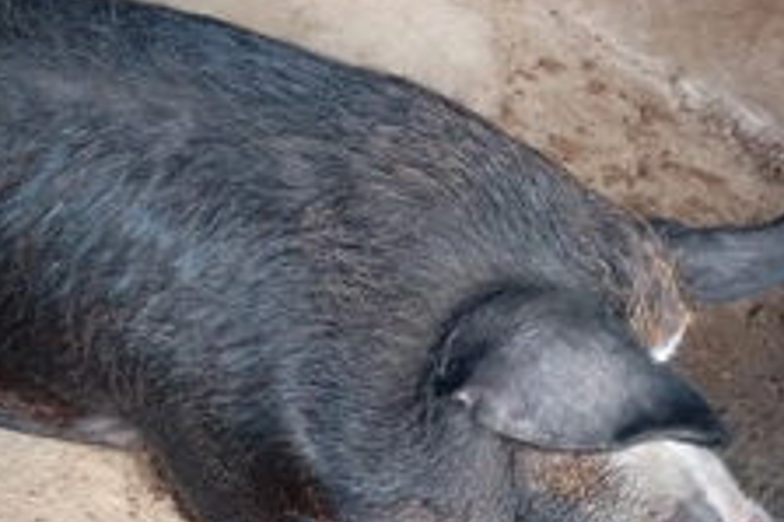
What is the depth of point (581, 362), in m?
1.06
